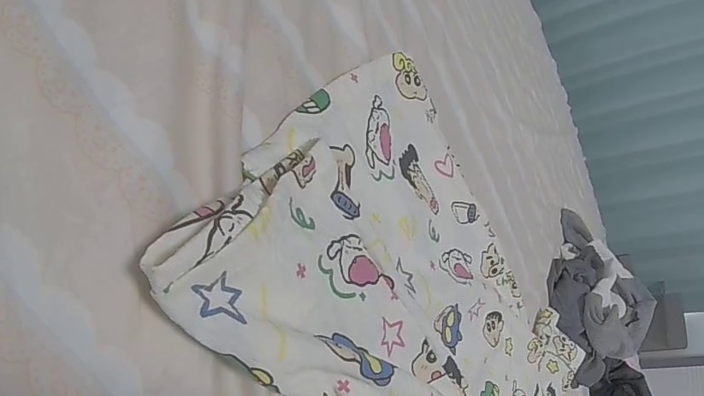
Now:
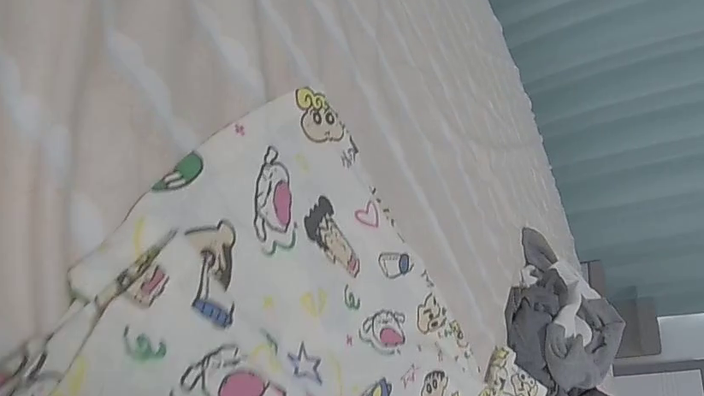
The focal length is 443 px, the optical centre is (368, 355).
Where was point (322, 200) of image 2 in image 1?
[410, 148]
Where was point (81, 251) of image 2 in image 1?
[247, 146]
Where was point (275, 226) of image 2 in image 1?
[380, 158]
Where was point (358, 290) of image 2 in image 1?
[438, 227]
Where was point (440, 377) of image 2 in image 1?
[498, 319]
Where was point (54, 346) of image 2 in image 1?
[245, 196]
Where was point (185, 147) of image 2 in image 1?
[315, 85]
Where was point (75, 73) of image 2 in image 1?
[240, 11]
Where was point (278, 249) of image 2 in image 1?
[383, 177]
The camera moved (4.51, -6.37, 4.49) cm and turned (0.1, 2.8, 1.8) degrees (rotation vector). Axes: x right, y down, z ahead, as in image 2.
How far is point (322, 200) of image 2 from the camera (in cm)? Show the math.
In image 1: (410, 148)
Lens distortion: too large to triangulate
Depth by eye ≈ 30.2 cm
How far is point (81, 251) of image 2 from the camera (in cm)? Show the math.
In image 1: (247, 146)
Lens distortion: too large to triangulate
Depth by eye ≈ 16.4 cm
